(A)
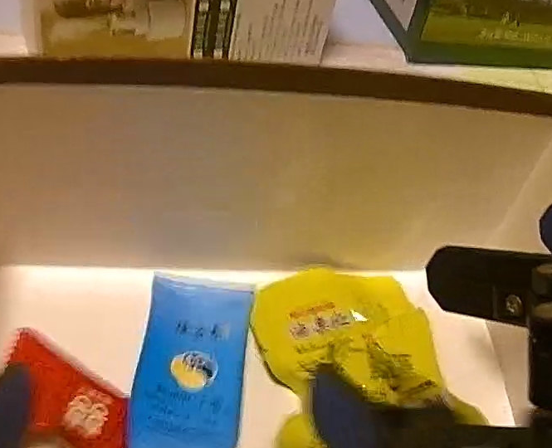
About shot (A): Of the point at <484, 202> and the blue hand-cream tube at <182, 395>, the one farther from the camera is the point at <484, 202>.
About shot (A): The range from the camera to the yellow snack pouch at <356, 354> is 24.6 cm.
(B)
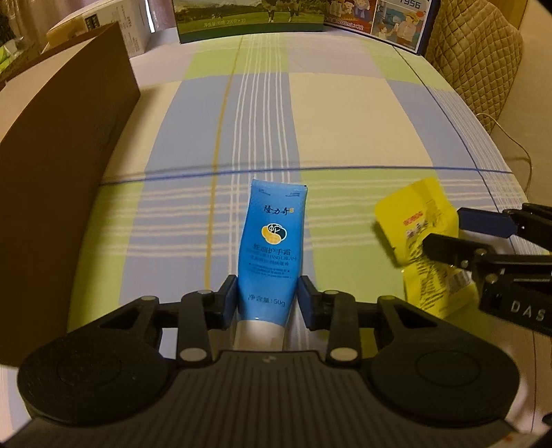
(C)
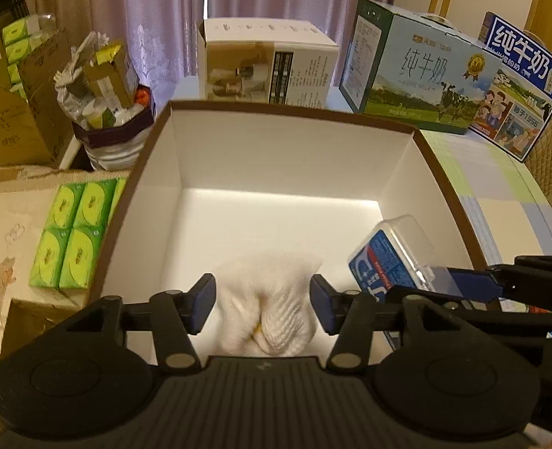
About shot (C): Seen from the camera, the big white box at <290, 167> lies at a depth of 29.1 cm.
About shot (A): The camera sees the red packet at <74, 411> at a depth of 21.2 cm.
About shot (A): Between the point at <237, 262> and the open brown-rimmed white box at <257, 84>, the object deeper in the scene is the point at <237, 262>.
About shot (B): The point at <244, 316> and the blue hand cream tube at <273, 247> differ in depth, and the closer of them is the point at <244, 316>.
